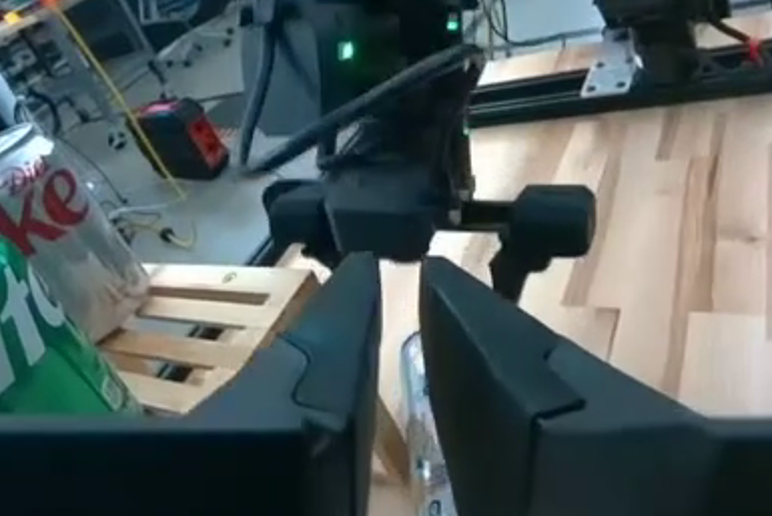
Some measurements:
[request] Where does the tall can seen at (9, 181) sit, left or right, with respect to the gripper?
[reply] left
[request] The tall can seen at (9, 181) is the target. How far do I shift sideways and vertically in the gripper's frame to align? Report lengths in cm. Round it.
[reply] left 18, down 6
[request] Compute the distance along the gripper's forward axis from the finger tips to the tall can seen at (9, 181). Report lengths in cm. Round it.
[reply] 21
